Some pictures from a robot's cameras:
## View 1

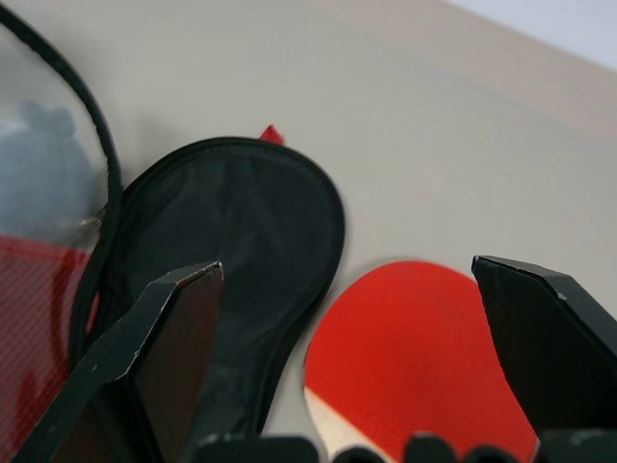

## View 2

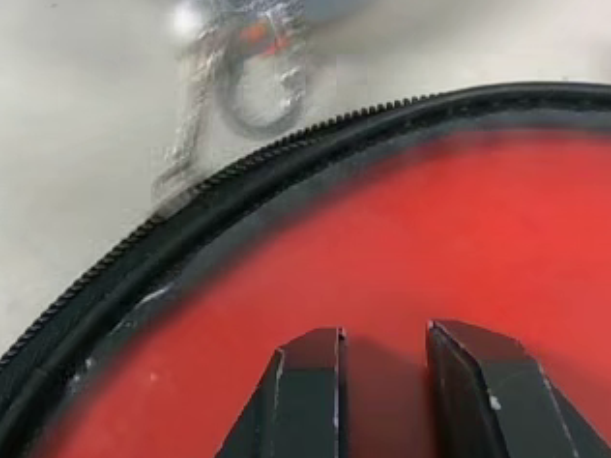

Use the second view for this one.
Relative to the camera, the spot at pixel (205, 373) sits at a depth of 100 mm.
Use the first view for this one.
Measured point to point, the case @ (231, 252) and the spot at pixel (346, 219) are 99 mm apart.
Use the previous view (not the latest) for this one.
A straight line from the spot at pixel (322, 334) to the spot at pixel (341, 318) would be 18 mm long.
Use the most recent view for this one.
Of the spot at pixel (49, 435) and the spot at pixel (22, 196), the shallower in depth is the spot at pixel (49, 435).
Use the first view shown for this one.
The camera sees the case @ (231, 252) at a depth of 279 mm.
